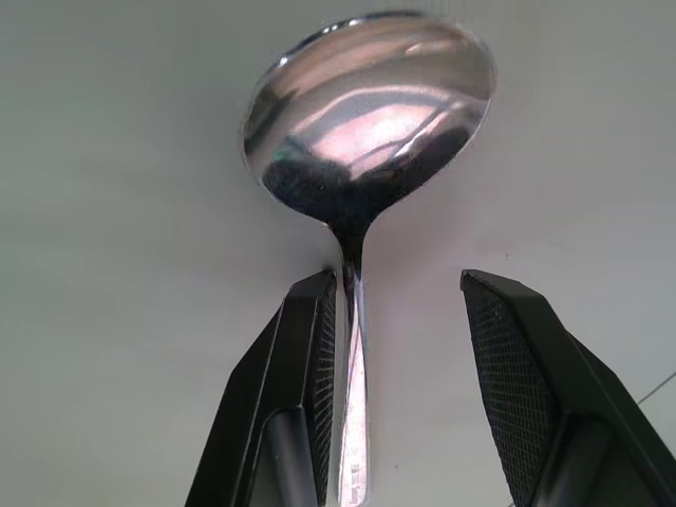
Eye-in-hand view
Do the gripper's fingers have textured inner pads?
Yes, the inner sides of the fingers have a textured pattern.

Which one's further back, the spot at pixel column 316, row 237 or the spot at pixel column 373, row 52?
The spot at pixel column 316, row 237

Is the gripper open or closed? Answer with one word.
Open

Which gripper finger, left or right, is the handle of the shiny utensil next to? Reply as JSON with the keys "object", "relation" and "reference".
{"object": "utensil handle", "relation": "next to", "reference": "left gripper finger"}

